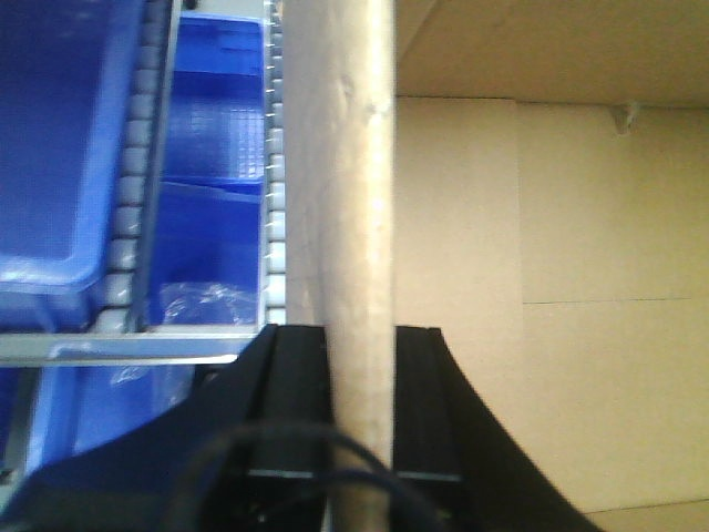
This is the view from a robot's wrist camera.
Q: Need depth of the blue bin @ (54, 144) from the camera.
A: About 22.3 in.
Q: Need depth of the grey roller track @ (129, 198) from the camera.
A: About 20.1 in.
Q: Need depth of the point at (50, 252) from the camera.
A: About 20.8 in.
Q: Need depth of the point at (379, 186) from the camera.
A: About 3.5 in.
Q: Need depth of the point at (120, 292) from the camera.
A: About 19.1 in.
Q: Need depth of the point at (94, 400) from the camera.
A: About 34.8 in.
